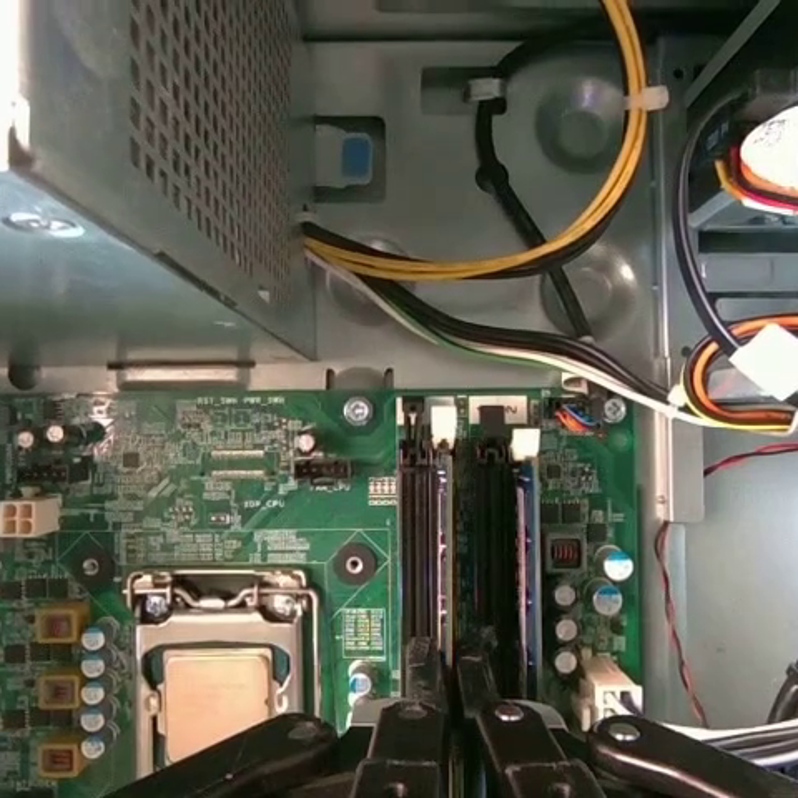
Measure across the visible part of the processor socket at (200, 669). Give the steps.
Real span: about 5.0 cm
Edge pixels: (135, 674), (318, 662)
Apparent span = sqrt((318 - 135)^2 + (674 - 662)^2) = 183 px
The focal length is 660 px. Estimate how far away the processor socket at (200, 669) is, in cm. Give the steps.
Depth = focal length * real span / apparent span = 660 * 5.0 / 183 = 18.0 cm
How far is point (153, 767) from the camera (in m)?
0.179
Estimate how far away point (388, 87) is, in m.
0.201
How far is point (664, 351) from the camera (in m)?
0.196
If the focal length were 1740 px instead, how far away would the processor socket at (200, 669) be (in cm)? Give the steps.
Depth = focal length * real span / apparent span = 1740 * 5.0 / 183 = 47.5 cm
